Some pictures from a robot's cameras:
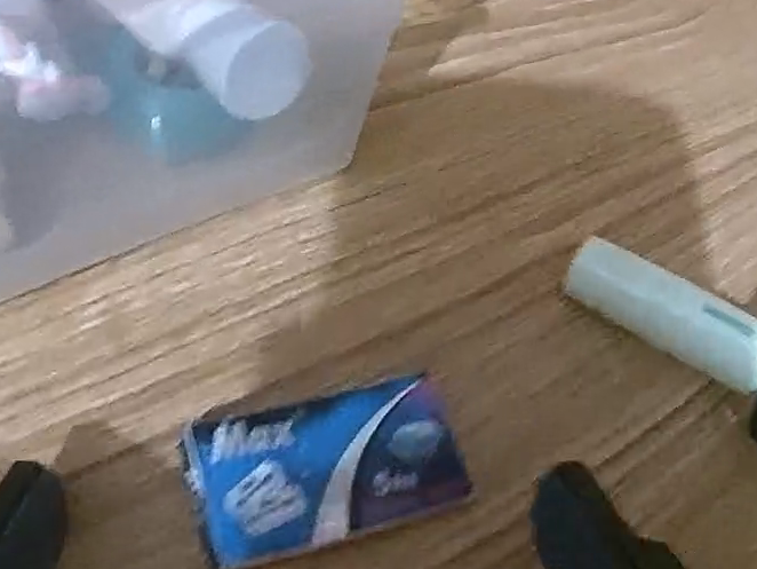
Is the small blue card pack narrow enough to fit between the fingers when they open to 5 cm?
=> Yes
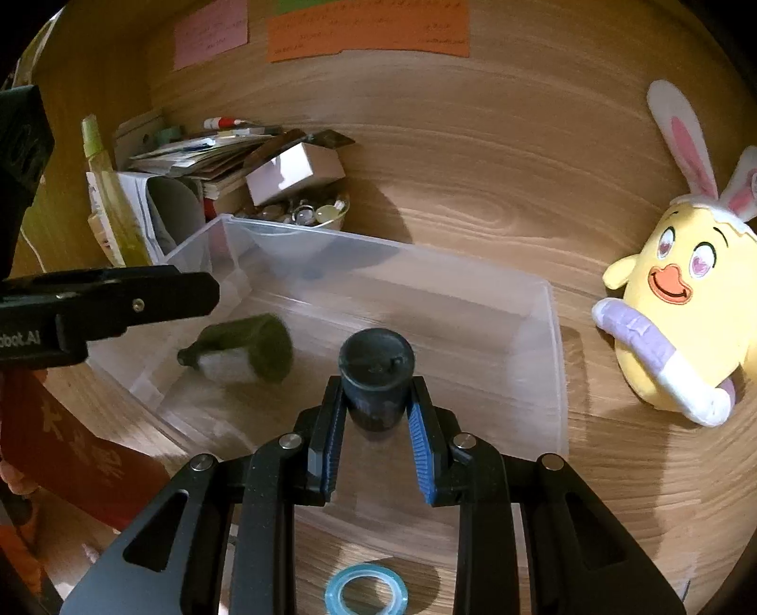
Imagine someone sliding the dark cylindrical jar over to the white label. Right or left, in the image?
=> left
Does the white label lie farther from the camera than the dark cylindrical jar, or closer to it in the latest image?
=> farther
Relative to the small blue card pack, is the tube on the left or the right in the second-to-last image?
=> right
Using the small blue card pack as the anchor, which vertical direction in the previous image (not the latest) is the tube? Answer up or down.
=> up
